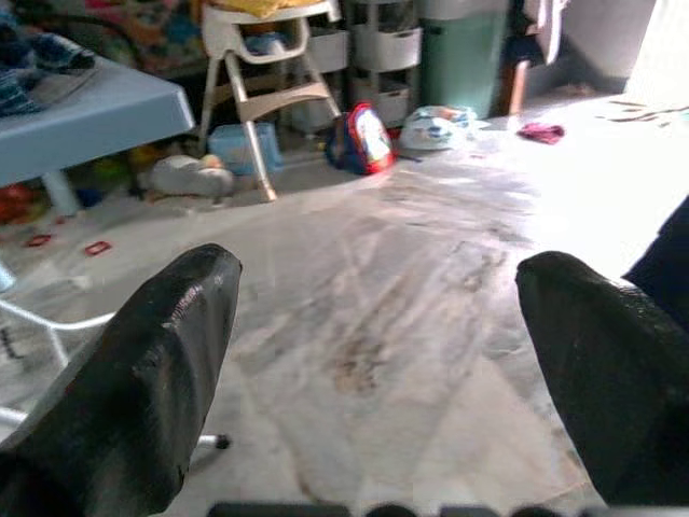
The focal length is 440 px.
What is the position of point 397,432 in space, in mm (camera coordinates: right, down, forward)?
(103, 341, 857)

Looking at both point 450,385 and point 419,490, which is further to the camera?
point 450,385

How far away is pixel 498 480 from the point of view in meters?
0.777

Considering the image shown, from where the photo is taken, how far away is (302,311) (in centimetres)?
113.6

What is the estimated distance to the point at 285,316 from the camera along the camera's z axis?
3.703 feet

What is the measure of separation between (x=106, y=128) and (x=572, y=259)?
1.477 ft

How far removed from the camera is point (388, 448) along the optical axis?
0.833 metres

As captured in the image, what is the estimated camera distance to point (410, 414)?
2.908 ft

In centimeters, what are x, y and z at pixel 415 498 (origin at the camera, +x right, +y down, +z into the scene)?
(12.4, 41.9, 76.3)

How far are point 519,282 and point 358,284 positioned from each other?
110.5 centimetres

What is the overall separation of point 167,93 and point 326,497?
27.33 inches

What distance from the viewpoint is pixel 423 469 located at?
2.624 feet

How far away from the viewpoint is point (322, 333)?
107.3cm

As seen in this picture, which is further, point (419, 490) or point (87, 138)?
point (419, 490)

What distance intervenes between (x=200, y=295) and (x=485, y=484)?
0.845 meters

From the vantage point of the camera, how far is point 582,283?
8.1 cm

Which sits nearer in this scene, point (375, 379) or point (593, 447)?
point (593, 447)
